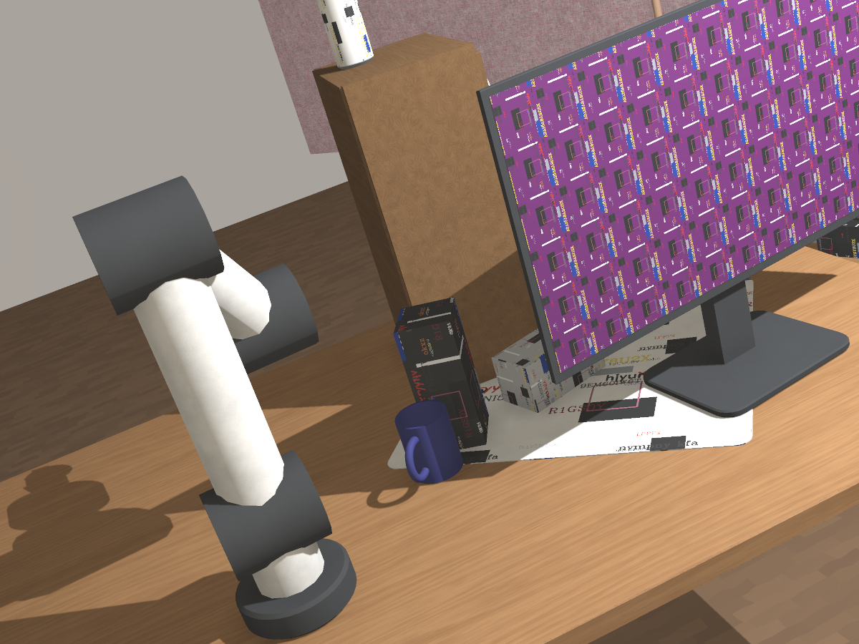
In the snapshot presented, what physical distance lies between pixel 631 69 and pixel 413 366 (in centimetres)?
43.6

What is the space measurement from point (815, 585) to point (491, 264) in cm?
105.9

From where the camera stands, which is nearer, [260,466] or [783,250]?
[260,466]

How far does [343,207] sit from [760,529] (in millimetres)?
4518

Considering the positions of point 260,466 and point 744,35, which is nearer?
point 260,466

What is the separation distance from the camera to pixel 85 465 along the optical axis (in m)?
1.521

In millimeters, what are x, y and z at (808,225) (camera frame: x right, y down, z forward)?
(484, -124, 1233)

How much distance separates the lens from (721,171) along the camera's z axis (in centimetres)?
114.1

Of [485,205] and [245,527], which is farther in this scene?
[485,205]

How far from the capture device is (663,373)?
1.258 m

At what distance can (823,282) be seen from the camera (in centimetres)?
138.2

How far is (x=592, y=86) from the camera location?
3.365 feet

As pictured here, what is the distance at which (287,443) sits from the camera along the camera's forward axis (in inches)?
55.06

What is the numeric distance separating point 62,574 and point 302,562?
1.383 ft

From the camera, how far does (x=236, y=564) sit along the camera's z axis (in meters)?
0.966

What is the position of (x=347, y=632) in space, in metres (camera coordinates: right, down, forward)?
(-0.084, 0.320, 0.992)

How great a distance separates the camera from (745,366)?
1217 mm
